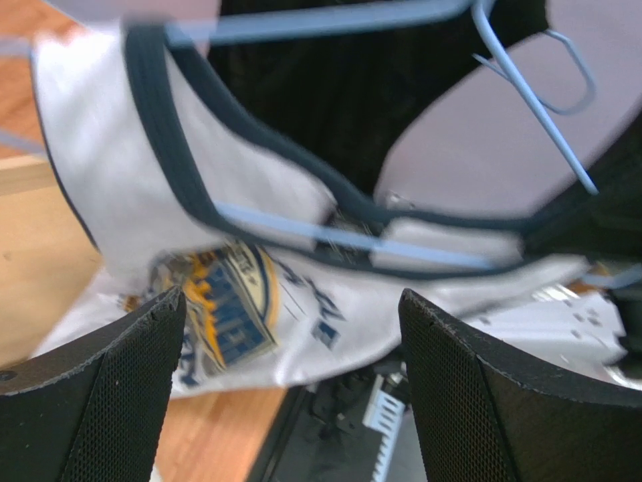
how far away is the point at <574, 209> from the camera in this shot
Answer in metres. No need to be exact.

Roughly 0.23 metres.

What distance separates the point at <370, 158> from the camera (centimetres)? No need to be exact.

Roughly 48 centimetres.

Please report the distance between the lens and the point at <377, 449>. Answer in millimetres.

Roughly 541 millimetres.

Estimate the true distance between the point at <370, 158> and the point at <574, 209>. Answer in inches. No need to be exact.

Roughly 11 inches.

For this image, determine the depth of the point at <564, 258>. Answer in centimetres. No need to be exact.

Roughly 25 centimetres.

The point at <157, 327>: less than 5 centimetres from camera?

No.

